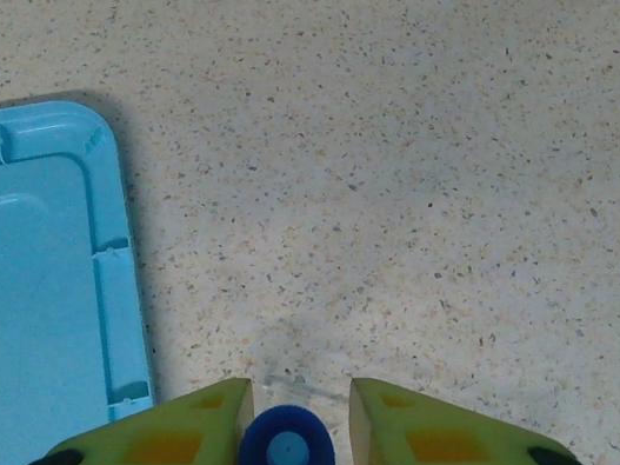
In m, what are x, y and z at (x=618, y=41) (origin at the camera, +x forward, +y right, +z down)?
(0.300, 0.198, -0.123)

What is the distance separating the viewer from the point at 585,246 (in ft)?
0.838

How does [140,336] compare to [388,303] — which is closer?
[140,336]

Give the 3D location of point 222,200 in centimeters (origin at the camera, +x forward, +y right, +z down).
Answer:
(25.4, -4.8, -1.8)

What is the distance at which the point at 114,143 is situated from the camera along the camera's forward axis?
247mm

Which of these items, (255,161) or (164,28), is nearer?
(255,161)

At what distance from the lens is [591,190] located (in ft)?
0.873

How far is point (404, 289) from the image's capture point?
0.244 metres

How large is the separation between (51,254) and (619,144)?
0.328 meters

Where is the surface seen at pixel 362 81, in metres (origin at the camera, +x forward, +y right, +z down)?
(0.282, 0.032, -0.092)

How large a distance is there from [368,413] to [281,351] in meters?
0.162

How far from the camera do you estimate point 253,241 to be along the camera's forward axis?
0.248 meters

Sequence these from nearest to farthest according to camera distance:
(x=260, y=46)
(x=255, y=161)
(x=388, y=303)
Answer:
(x=388, y=303)
(x=255, y=161)
(x=260, y=46)

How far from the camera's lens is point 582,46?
29.7 cm

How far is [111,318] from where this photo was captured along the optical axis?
0.745 feet

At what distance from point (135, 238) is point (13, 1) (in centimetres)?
18.6

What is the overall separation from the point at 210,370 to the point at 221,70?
0.176m

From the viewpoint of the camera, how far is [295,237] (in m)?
0.250

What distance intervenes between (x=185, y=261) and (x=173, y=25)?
156mm

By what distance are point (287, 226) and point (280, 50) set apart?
11.6 cm

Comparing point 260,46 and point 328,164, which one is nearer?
point 328,164

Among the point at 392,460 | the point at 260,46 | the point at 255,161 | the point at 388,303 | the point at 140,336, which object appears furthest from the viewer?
the point at 260,46

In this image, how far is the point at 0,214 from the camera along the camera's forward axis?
9.47 inches
